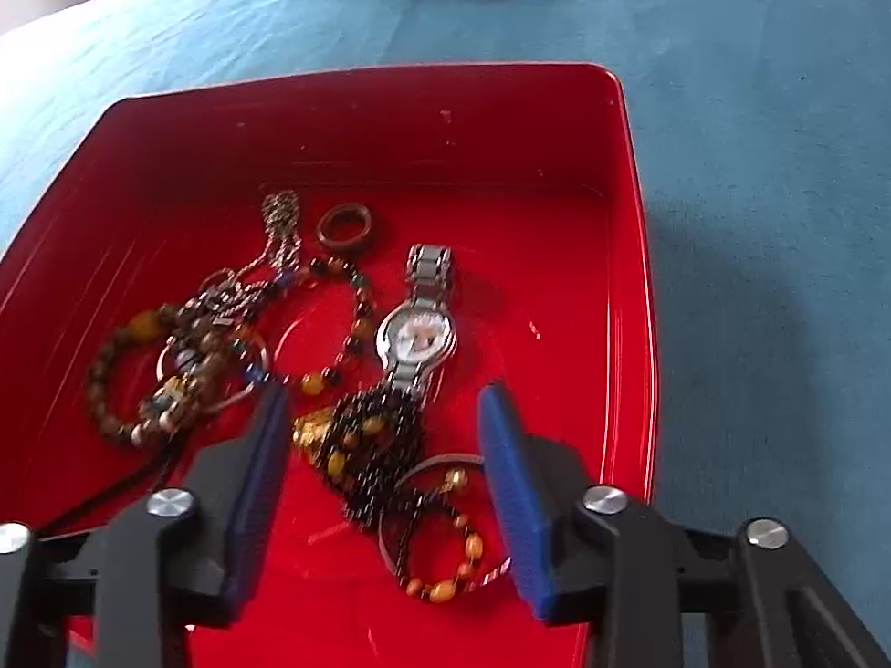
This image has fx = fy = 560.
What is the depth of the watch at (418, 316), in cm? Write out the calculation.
True span ≈ 2.5 cm
Edges: (396, 308), (455, 331)
Span in the image = √((455 − 396)² + (331 − 308)²) = 63 px
Distance from the camera = focal length × true span / span in the image = 560 × 2.5 / 63 = 22.2 cm
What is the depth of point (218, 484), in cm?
8.4
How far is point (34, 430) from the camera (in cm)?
21.7
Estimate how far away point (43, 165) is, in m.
0.376
